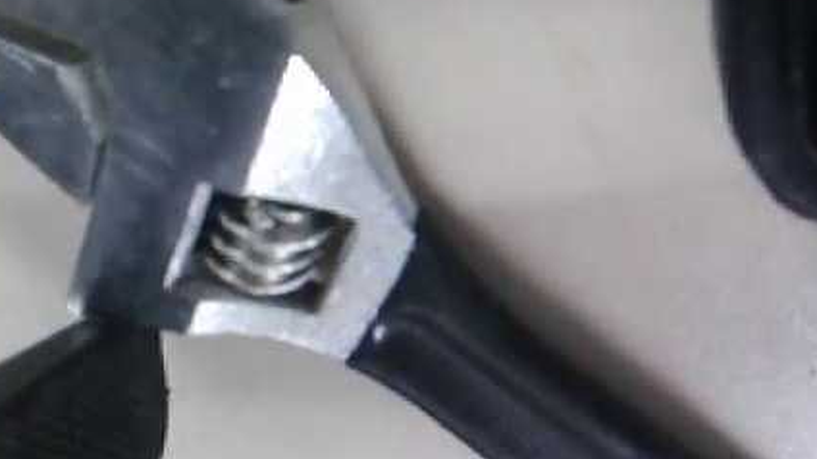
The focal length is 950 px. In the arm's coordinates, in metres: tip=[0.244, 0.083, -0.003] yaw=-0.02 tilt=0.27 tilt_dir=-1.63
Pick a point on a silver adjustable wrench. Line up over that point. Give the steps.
Silver adjustable wrench: at (203, 166)
Spot straight below the gripper: (540, 406)
Gap right in the image ≈ -0.037 m
Gap up in the image ≈ 0.036 m
Image right, in the arm's axes = (cos(yaw), sin(yaw)) = (cos(-0.02), sin(-0.02)) = (1.000, -0.020)
Image up, in the arm's axes = (-sin(yaw), cos(yaw)) = (0.020, 1.000)
Move = gap right × image right + gap up × image up = -0.037 × (1.000, -0.020) + 0.036 × (0.020, 1.000) = (-0.036, 0.037) m
Target = tip + move = (0.244, 0.083) + (-0.036, 0.037) = (0.208, 0.120) m
Length of the move = √((-0.036)² + 0.037²) = 0.052 m
Lined up before moving (within 0.02 m)? 0.052 ≥ 0.02, so no
